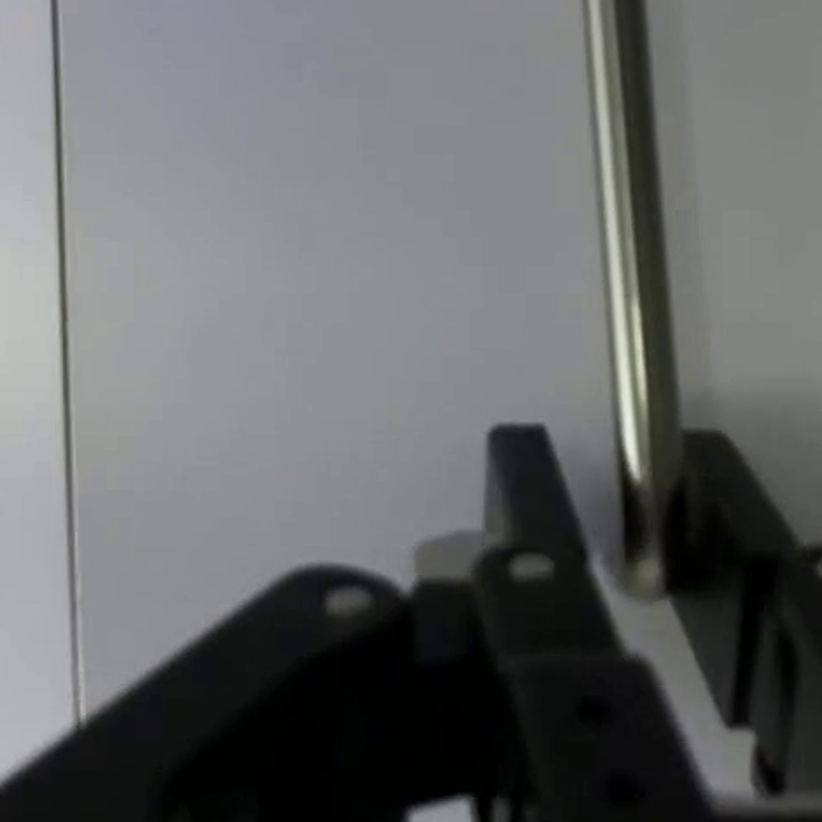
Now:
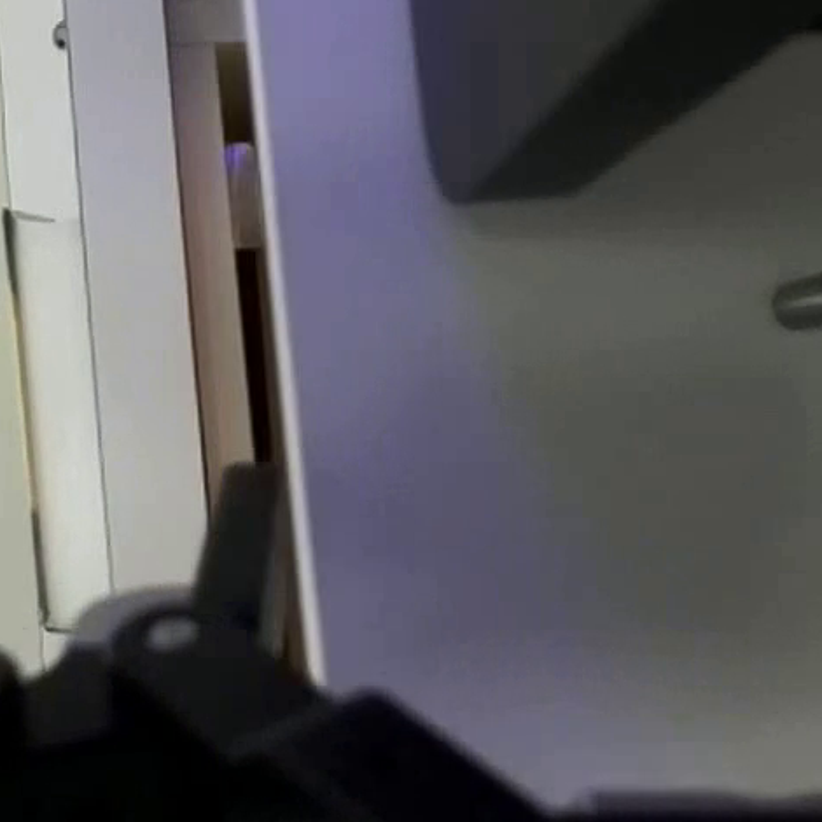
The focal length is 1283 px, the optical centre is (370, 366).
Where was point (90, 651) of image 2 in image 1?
on the gripper
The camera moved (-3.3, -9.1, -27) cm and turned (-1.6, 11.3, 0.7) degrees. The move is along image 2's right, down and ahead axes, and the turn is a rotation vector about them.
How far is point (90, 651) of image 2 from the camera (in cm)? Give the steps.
Same point in image 1: it moves with the camera, so can't triangulate
Depth ≈ 11.9 cm
